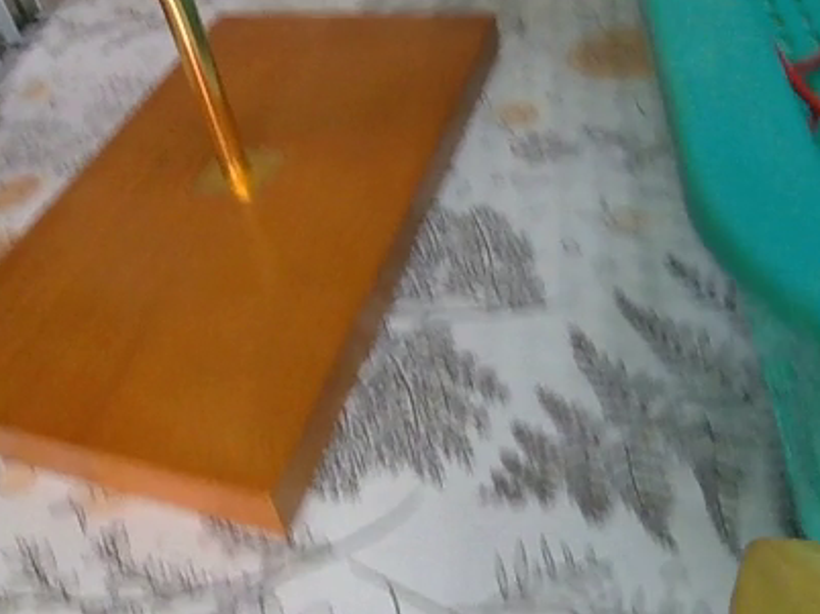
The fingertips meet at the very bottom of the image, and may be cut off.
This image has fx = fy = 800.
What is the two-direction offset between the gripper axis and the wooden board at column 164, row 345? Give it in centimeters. It's 4.2cm left and 2.9cm down in the gripper's frame.
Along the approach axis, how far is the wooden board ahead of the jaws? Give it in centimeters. 11.0cm.
